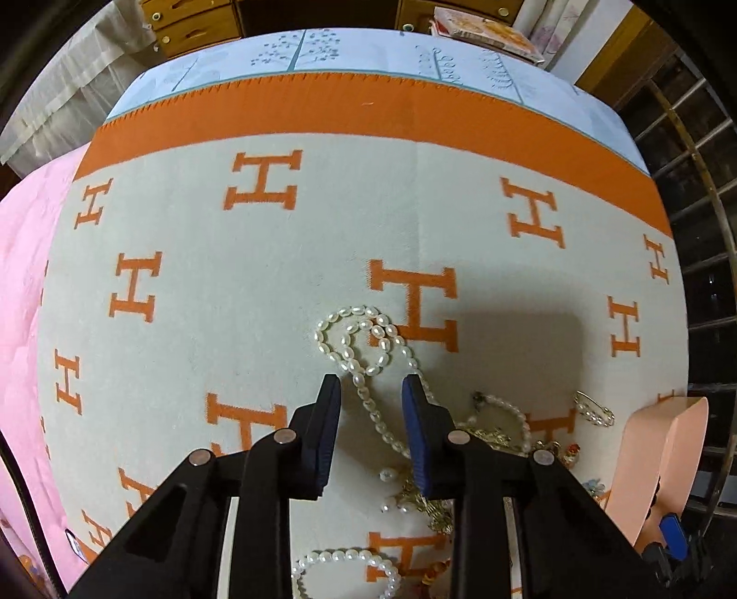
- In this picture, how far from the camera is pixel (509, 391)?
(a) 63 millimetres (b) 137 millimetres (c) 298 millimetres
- b
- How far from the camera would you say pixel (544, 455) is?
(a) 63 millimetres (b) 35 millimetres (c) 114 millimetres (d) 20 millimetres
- a
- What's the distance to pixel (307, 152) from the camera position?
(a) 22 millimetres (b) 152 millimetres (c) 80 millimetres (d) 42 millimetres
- b
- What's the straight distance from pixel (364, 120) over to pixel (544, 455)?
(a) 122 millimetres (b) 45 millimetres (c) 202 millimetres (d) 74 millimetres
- c
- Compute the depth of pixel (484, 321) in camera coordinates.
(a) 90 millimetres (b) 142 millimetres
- b
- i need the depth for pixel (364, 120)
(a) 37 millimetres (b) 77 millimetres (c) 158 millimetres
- c
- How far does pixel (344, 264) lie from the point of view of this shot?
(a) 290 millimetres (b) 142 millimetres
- b
